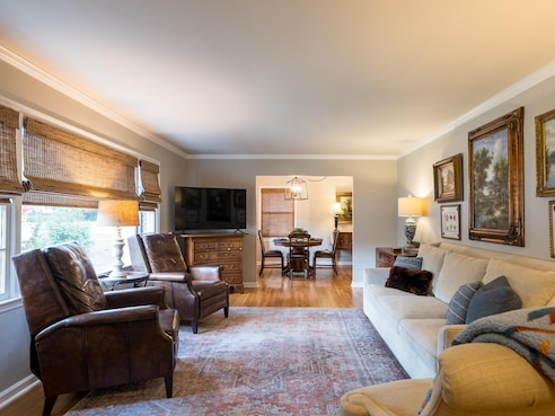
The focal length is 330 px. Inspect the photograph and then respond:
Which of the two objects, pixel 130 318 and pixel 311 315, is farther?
pixel 311 315

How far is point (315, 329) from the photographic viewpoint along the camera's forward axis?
3.58m

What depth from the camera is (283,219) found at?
840 cm

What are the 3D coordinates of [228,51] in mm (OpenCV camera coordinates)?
(-315, -1037, 2190)

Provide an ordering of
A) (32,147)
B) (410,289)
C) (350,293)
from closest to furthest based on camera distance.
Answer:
(32,147)
(410,289)
(350,293)

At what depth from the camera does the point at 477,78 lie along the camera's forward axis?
2.46 m

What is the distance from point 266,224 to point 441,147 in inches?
203

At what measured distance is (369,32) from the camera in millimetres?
1888

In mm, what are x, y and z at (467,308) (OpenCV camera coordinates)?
(1321, 696, 2170)

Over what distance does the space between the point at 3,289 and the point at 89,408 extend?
1.03 m

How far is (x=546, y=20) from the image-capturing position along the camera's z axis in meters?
1.69

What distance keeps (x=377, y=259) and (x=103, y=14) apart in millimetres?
4444

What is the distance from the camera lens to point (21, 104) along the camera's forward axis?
2.49m

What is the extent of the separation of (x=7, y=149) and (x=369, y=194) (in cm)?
478

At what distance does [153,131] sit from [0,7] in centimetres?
251

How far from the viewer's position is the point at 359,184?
224 inches

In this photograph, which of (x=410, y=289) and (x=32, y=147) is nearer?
(x=32, y=147)

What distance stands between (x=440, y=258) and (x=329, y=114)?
1894 millimetres

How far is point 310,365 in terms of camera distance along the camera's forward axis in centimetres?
273

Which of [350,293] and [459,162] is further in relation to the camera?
[350,293]

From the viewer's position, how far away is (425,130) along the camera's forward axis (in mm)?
3974

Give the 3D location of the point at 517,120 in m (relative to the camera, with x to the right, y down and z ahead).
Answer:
(1.99, -0.73, 2.54)

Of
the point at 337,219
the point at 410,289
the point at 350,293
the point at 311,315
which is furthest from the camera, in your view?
the point at 337,219
